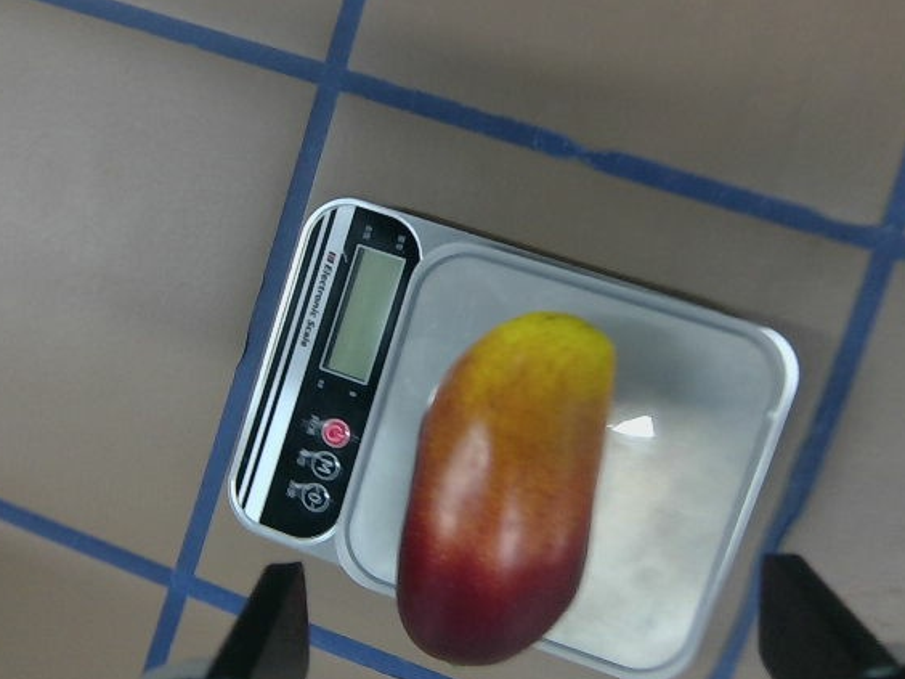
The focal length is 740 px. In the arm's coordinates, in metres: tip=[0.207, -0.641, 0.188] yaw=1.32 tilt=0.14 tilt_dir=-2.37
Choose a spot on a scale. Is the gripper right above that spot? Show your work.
Scale: pixel (700, 418)
Where the gripper would land: (545, 422)
Offset right in the image ≈ 0.064 m
Offset up in the image ≈ 0.007 m
Image right, in the arm's axes = (cos(yaw), sin(yaw)) = (cos(1.32), sin(1.32)) = (0.248, 0.969)
Image up, in the arm's axes = (-sin(yaw), cos(yaw)) = (-0.969, 0.248)
Move = offset right × image right + offset up × image up = 0.064 × (0.248, 0.969) + 0.007 × (-0.969, 0.248) = (0.009, 0.064) m
New position = tip + move = (0.207, -0.641) + (0.009, 0.064) = (0.216, -0.577) m
Distance to move = √(0.009² + 0.064²) = 0.065 m
Lined up (within 0.02 m)? 0.065 ≥ 0.02, so no
